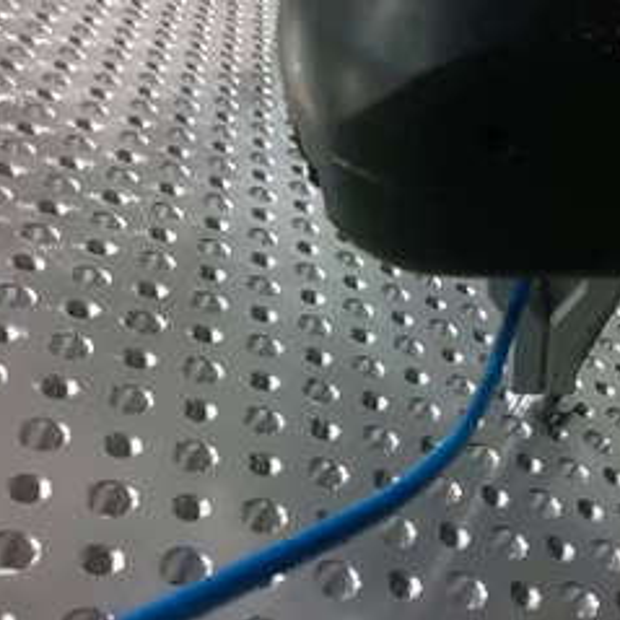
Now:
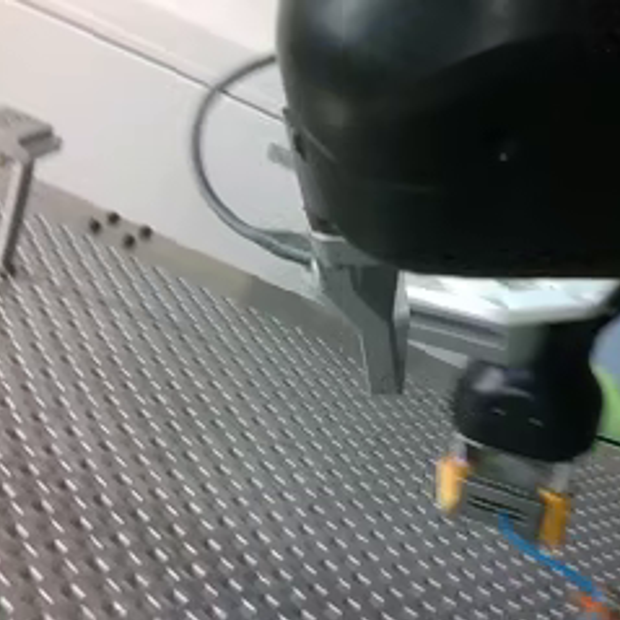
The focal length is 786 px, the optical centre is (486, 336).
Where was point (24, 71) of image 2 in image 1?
out of view
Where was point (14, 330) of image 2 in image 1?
out of view
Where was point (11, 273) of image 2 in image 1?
out of view
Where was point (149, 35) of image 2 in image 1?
out of view
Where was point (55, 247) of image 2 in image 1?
out of view
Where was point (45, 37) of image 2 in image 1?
out of view
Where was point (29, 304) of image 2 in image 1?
out of view
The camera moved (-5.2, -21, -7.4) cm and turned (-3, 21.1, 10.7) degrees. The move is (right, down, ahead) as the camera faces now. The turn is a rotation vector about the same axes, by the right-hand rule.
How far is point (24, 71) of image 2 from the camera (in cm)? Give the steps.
In image 1: out of view, so can't triangulate
Depth ≈ 110.5 cm
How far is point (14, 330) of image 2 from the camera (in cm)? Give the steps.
In image 1: out of view, so can't triangulate
Depth ≈ 49.5 cm
